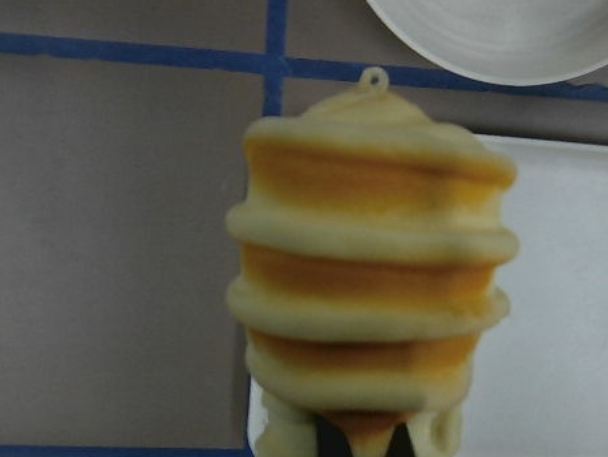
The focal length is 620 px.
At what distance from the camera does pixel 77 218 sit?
0.340 metres

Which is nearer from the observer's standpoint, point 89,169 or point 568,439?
point 89,169

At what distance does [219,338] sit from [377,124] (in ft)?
0.862

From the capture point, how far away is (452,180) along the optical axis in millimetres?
128

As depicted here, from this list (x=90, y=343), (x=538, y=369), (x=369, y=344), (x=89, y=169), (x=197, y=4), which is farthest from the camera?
(x=538, y=369)

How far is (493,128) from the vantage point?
1.120 feet

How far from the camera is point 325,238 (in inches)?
4.85

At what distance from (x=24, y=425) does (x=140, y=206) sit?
0.157m

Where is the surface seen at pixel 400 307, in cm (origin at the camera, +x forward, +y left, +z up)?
(12.6, -2.0, -1.6)

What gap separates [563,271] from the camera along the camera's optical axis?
368 millimetres

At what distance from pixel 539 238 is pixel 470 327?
252 mm

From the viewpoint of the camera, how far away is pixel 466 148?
0.129m

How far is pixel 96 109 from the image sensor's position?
32.4cm

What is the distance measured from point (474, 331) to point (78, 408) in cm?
30.8

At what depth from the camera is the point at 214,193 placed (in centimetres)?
34.2

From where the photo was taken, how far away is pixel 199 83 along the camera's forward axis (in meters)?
0.324

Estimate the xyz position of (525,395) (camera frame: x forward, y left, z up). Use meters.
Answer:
(0.390, -0.141, -0.106)

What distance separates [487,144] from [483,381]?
0.150m

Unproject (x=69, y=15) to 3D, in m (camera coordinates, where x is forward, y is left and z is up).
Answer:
(0.310, 0.117, 0.106)

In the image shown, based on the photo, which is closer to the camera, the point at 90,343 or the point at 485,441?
the point at 90,343

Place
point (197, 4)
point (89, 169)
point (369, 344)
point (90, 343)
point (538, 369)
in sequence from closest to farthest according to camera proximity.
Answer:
point (369, 344) < point (197, 4) < point (89, 169) < point (90, 343) < point (538, 369)

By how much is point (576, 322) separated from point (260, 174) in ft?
1.020

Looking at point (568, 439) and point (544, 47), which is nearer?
point (544, 47)
